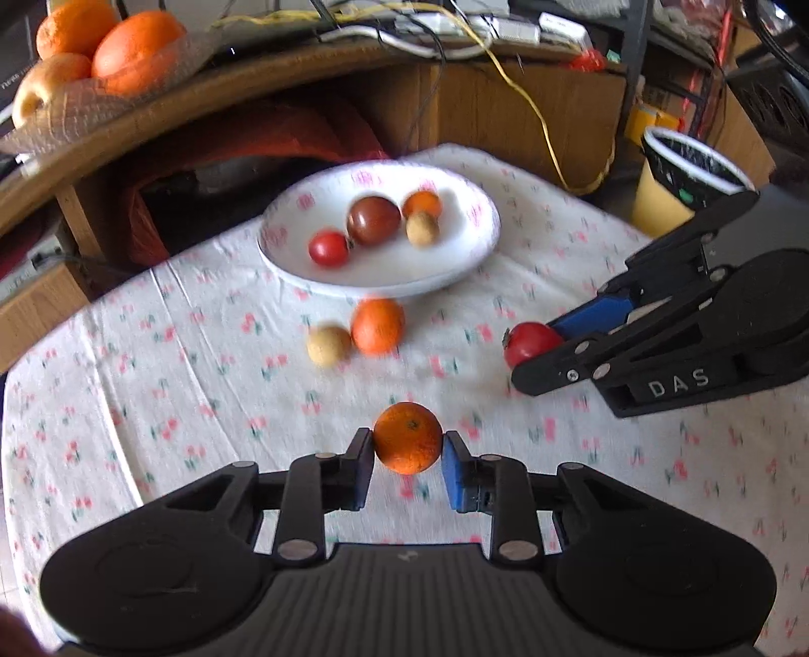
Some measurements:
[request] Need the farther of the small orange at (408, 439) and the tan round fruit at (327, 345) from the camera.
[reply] My answer is the tan round fruit.
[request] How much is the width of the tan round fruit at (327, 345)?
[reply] It's about 3cm across.
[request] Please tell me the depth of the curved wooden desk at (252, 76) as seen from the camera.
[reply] 24cm or so.
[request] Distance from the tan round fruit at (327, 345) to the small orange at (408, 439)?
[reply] 9cm or so.
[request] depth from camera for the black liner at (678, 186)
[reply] Maybe 50cm.
